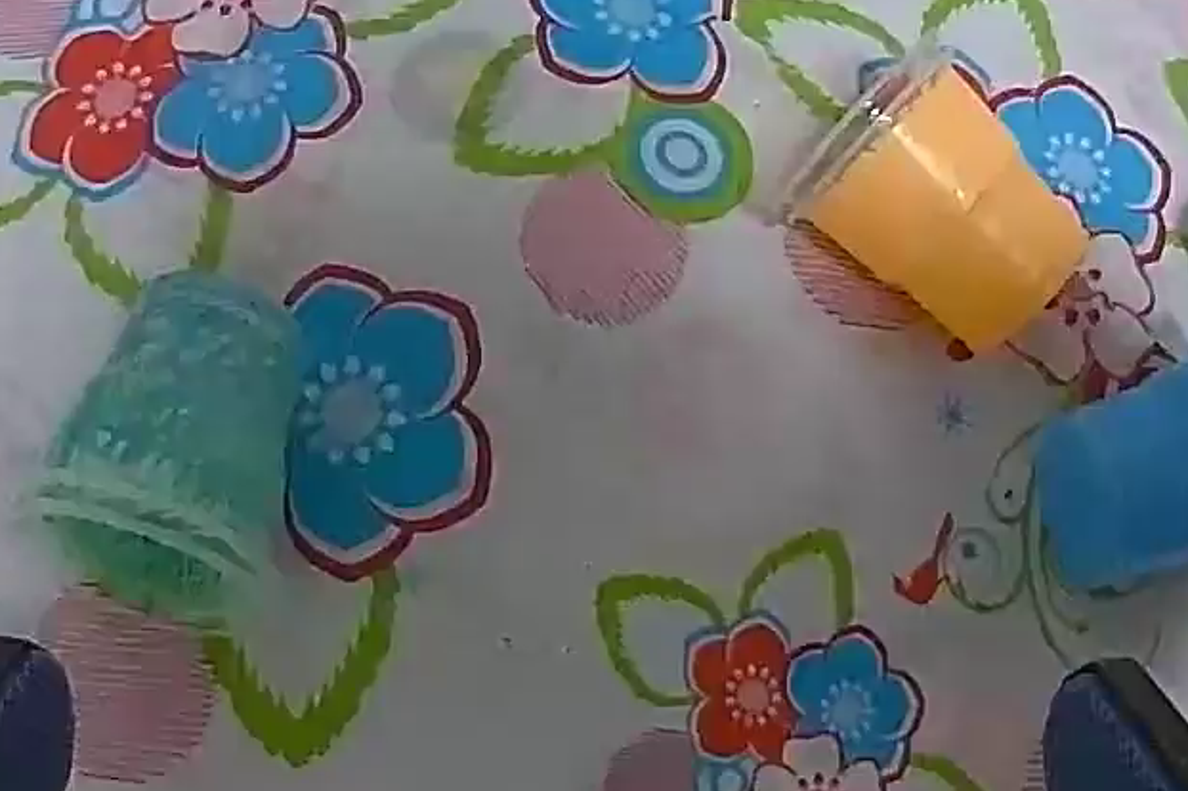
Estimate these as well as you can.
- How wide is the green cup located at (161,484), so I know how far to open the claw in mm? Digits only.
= 58
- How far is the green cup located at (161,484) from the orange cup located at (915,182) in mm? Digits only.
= 219
